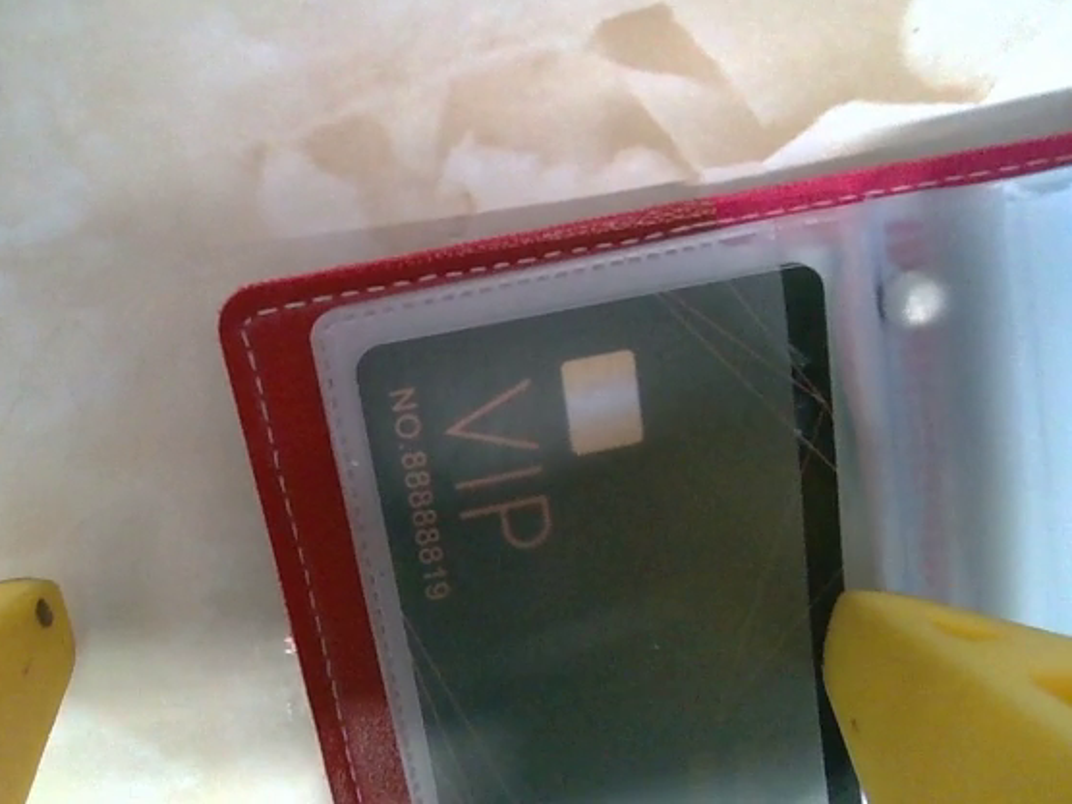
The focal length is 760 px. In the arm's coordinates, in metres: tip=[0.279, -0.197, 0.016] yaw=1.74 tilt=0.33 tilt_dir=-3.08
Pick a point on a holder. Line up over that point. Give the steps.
Holder: at (277, 495)
Spot straight below the gripper: (447, 624)
Error right in the image ≈ -0.020 m
Error up in the image ≈ 0.018 m
Image right, in the arm's axes = (cos(yaw), sin(yaw)) = (cos(1.74), sin(1.74)) = (-0.168, 0.986)
Image up, in the arm's axes = (-sin(yaw), cos(yaw)) = (-0.986, -0.168)
Move = error right × image right + error up × image up = -0.020 × (-0.168, 0.986) + 0.018 × (-0.986, -0.168) = (-0.014, -0.023) m
New position = tip + move = (0.279, -0.197) + (-0.014, -0.023) = (0.265, -0.220) m
Length of the move = √((-0.014)² + (-0.023)²) = 0.027 m
Lined up to begin with (within 0.02 m)? 0.027 ≥ 0.02, so no
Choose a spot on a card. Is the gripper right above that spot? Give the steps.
Card: at (648, 553)
Spot straight below the gripper: (447, 624)
Error right in the image ≈ 0.022 m
Error up in the image ≈ 0.011 m
Image right, in the arm's axes = (cos(yaw), sin(yaw)) = (cos(1.74), sin(1.74)) = (-0.168, 0.986)
Image up, in the arm's axes = (-sin(yaw), cos(yaw)) = (-0.986, -0.168)
Move = error right × image right + error up × image up = 0.022 × (-0.168, 0.986) + 0.011 × (-0.986, -0.168) = (-0.015, 0.020) m
New position = tip + move = (0.279, -0.197) + (-0.015, 0.020) = (0.264, -0.177) m
Length of the move = √((-0.015)² + 0.020²) = 0.025 m
Lined up (within 0.02 m)? 0.025 ≥ 0.02, so no
